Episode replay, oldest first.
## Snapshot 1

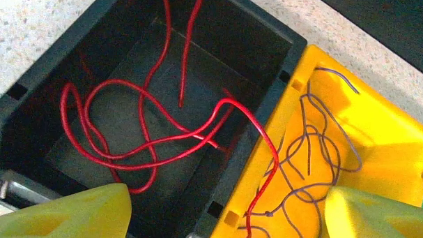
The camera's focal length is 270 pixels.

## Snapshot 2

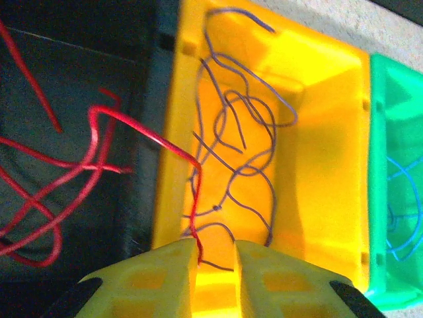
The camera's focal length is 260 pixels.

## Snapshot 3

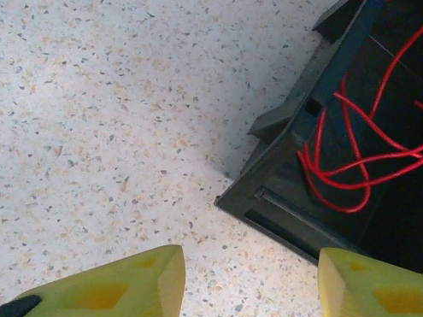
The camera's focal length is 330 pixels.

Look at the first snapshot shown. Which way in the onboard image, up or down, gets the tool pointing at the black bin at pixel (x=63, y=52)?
Move the hand up.
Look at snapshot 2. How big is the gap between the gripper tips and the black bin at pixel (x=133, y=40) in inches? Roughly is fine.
Around 5 inches to the black bin at pixel (x=133, y=40).
